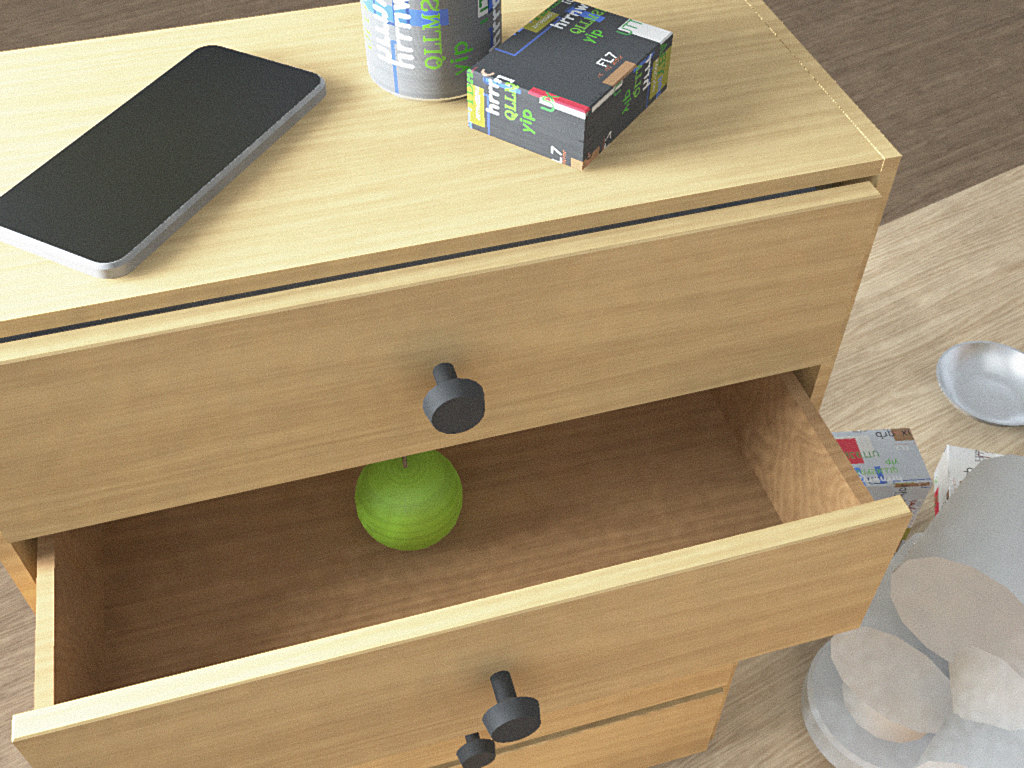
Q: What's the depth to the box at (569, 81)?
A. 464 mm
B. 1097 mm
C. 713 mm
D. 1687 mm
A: A.
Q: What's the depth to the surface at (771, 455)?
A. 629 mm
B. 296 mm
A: A.
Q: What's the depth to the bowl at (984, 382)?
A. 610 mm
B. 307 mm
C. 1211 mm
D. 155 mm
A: C.
